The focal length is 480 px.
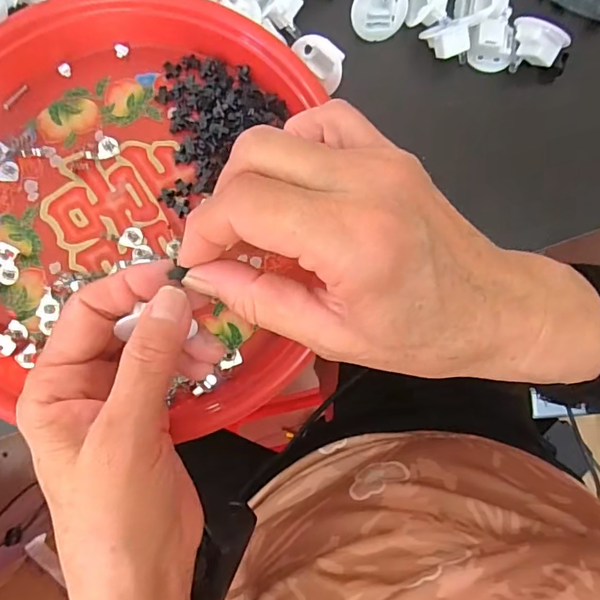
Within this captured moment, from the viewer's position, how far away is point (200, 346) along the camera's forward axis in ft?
0.697

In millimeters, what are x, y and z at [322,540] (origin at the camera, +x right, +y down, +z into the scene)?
(14, 142, 283)

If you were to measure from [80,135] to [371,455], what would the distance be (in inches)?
11.02

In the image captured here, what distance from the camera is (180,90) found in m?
0.280

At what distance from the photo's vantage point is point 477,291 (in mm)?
163

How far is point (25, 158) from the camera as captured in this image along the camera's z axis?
0.275 meters

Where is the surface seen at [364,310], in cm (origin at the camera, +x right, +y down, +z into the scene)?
(2.0, 0.3, 15.1)

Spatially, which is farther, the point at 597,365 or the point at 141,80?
the point at 141,80

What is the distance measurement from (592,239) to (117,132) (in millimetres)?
1143

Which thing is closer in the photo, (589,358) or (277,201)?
(277,201)

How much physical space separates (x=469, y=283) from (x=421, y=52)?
0.203 m

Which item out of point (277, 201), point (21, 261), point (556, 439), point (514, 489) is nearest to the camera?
point (277, 201)

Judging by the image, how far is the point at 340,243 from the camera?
0.138m

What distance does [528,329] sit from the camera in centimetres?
17.2

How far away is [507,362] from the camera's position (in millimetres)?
176

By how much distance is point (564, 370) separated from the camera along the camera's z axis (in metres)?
0.178

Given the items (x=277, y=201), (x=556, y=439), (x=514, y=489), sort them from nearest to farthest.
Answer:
(x=277, y=201), (x=514, y=489), (x=556, y=439)

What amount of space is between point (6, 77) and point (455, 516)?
14.11 inches

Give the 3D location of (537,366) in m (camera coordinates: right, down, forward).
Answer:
(0.087, 0.024, 0.177)

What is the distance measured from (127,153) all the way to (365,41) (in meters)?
0.158

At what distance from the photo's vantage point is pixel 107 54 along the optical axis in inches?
11.17

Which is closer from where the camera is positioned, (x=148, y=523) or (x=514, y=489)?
(x=148, y=523)

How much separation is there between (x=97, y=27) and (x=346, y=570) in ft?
1.097
